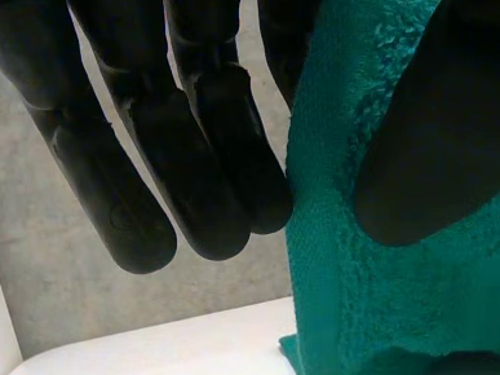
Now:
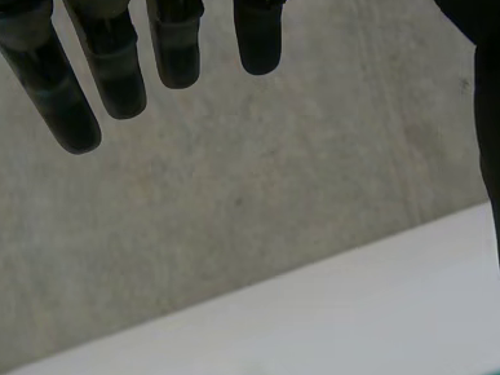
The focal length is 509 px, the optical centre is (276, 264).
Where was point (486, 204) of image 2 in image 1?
out of view
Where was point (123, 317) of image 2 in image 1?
[168, 310]
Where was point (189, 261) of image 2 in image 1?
[237, 265]
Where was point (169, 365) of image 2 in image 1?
[214, 357]
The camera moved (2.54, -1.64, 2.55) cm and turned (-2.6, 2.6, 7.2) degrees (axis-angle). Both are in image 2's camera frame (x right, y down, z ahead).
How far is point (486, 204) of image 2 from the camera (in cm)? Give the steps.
Match in image 1: out of view, so can't triangulate
Depth by eye ≈ 63.8 cm
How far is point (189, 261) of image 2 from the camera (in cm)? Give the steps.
Match in image 1: (237, 265)
Lens distortion: small
Without the rotation = (237, 265) rotated by (2.6, -2.6, -7.2) degrees = (213, 248)
Shift in x = 213 - 189 = 24 px
Pixels from centre = 213 - 276 = -63 px
Depth = (focal length × move right - pixels from centre × move ahead) / shift = (509 × 2.54 - (-63) × 2.55) / 24 = (1292.86 - (-160.65)) / 24 = 1453.51 / 24 = 60.6 cm
